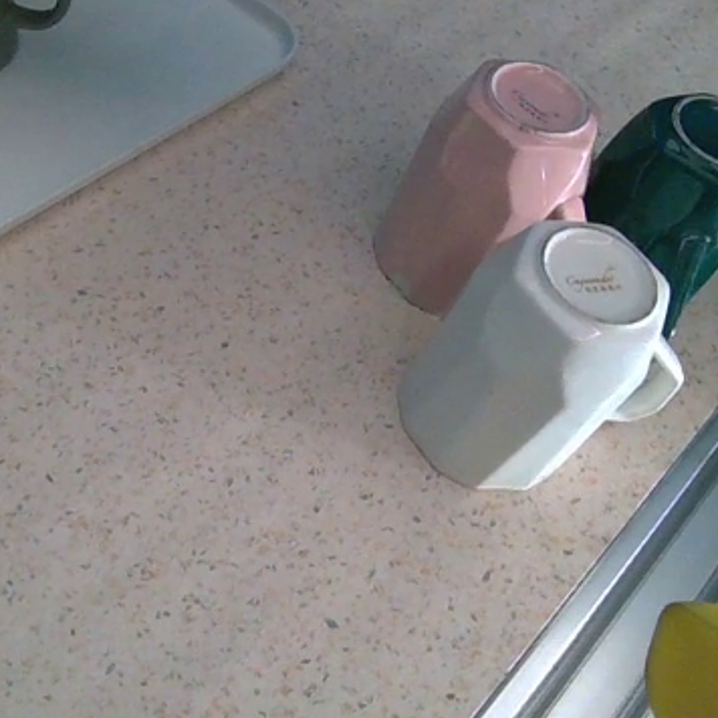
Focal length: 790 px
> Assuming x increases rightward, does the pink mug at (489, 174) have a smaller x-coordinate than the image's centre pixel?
no
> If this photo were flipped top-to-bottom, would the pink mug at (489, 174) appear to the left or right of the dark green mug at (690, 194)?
left
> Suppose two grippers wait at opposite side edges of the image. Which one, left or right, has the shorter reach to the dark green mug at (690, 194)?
right
